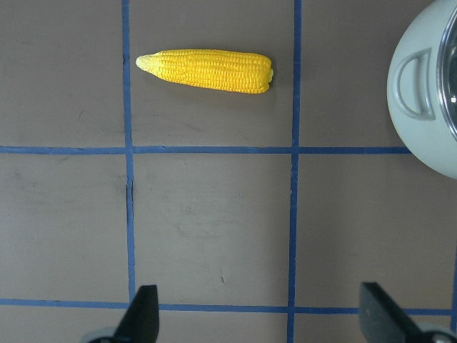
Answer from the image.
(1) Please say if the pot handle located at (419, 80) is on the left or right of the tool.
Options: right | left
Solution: right
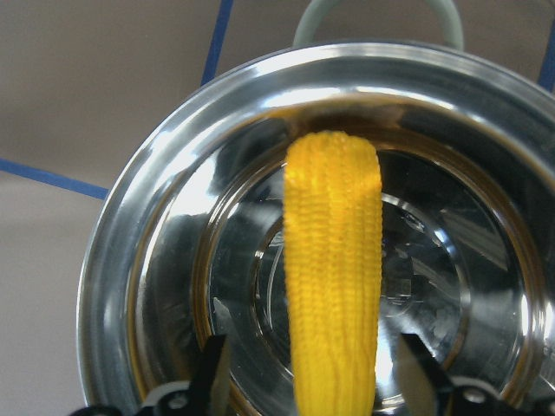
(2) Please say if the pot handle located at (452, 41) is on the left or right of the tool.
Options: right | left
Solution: right
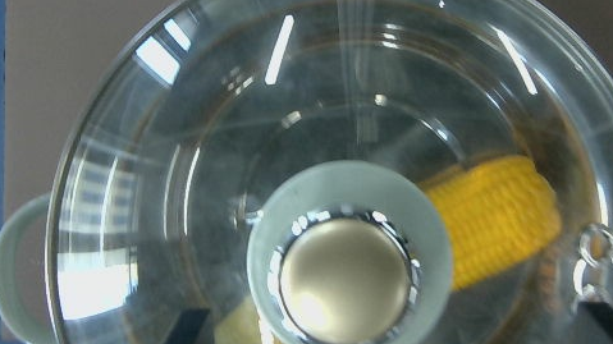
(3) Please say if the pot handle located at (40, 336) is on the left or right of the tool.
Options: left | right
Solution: left
